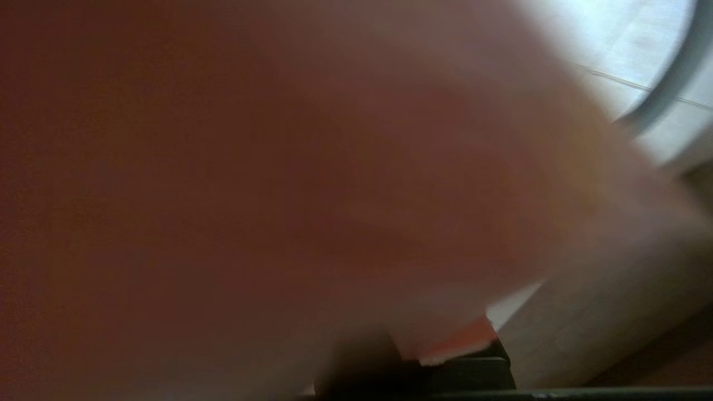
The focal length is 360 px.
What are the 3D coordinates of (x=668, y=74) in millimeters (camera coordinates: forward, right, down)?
(320, 281, -115)

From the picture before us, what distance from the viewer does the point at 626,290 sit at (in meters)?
0.583

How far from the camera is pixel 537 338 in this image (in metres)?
0.666

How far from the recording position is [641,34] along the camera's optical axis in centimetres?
30.0

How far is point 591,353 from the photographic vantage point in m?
0.741

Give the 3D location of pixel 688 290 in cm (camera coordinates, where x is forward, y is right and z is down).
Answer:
(60.5, 56.4, 15.0)

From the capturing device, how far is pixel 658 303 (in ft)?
2.060

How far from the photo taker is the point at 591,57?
12.16 inches

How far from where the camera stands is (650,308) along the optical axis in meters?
0.638

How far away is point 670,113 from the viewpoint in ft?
1.163

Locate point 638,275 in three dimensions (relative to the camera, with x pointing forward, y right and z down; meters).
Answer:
(0.556, 0.440, 0.115)

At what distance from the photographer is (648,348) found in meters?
0.737
